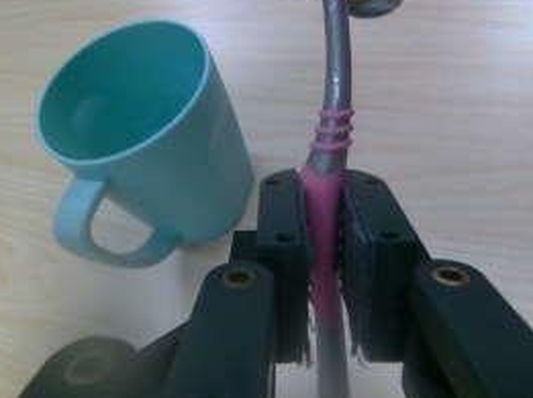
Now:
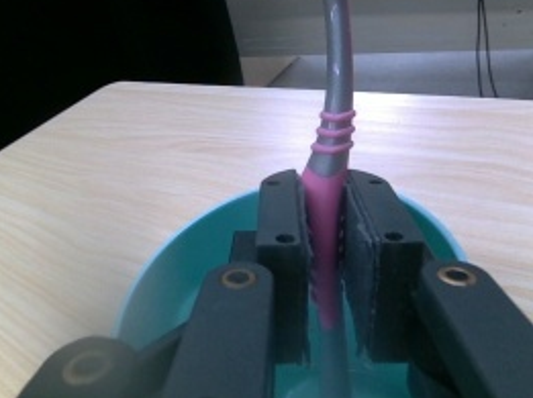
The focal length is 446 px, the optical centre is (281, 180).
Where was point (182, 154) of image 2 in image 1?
[59, 24]
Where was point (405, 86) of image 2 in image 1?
out of view
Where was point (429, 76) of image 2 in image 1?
out of view
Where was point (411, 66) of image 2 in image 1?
out of view
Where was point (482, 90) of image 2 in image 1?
out of view
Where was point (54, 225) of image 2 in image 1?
out of view
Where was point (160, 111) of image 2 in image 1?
out of view
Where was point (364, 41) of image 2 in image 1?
out of view
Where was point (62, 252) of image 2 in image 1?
out of view
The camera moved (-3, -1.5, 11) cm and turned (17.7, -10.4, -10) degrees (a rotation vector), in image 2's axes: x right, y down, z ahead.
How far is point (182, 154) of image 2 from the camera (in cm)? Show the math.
Same point in image 1: (59, 24)
Lens distortion: small
Corrected for the turn = (59, 24) rotated by (-17.7, 10.4, 10) degrees = (178, 148)
Shift in y = 148 − 154 = -6 px, too small to triangulate
Estimated depth ≈ 38.1 cm
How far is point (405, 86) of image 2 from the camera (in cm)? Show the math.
Same point in image 1: out of view, so can't triangulate
Estimated depth ≈ 155.8 cm
